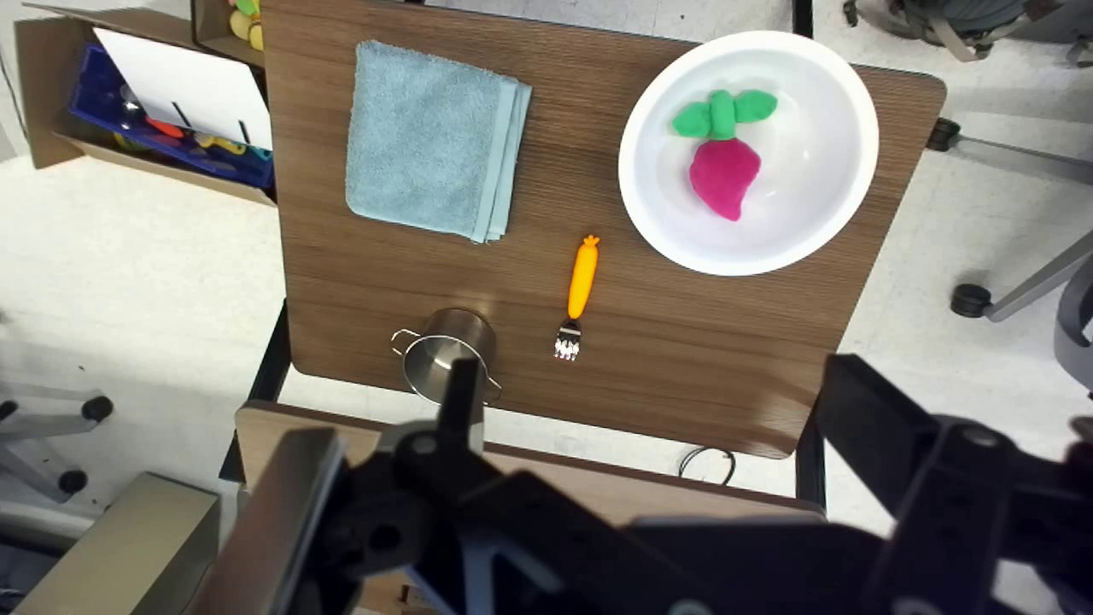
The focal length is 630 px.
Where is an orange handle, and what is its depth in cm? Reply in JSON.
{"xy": [583, 278], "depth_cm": 65.7}
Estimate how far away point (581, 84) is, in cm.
57.6
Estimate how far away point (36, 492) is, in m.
2.14
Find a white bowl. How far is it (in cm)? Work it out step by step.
Pixel: (821, 197)
Edges: (664, 69), (832, 237)
Size in pixels = sqrt((832 - 664)**2 + (237 - 69)**2) = 238 px
Actual size ~ 20.5 cm
Distance from the camera = focal length * actual size / size in pixels = 630 * 20.5 / 238 = 54.3 cm
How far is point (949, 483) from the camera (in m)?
0.10
